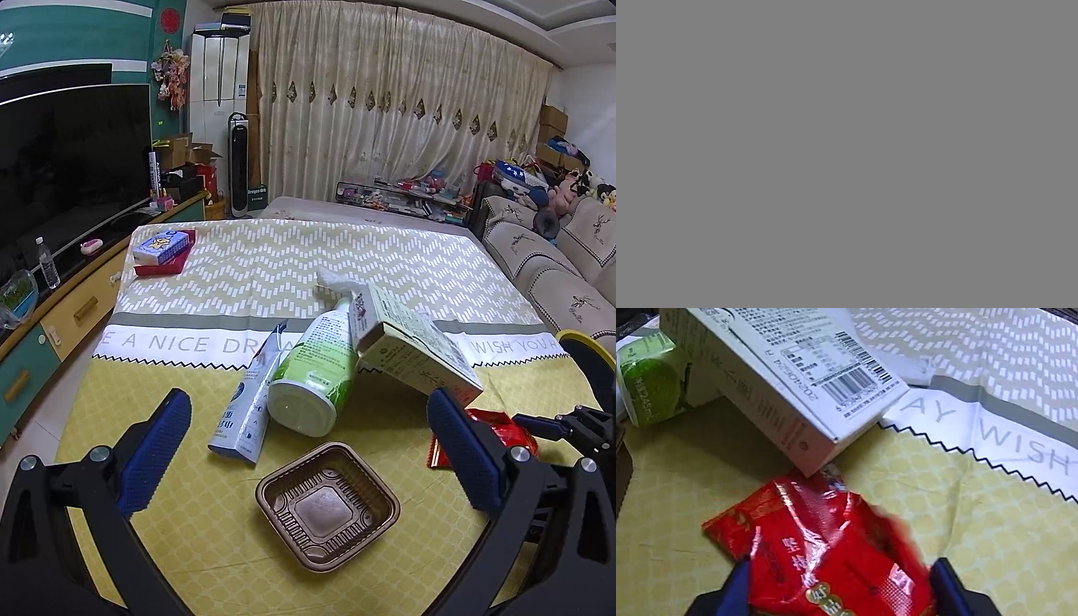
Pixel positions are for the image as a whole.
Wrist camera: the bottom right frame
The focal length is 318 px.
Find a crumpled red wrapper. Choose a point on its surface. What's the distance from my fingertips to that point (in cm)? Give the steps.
Where the fingertips would meet: at (844, 574), depth ≈ 12.9 cm
Crumpled red wrapper: at (830, 561), depth ≈ 10.9 cm
Forward = object depth - fingertip depth = 10.9 - 12.9 = -2.0 cm
Right of the fingertips ≈ -0.5 cm
Down from the fingertips ≈ -1.0 cm
Distance = sqrt(forward^2 + right^2 + down^2) = sqrt((-2.0)^2 + (-0.5)^2 + (-1.0)^2) = 2.3 cm
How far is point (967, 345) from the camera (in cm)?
25.4
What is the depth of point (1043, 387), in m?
0.218
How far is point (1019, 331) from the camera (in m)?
0.286
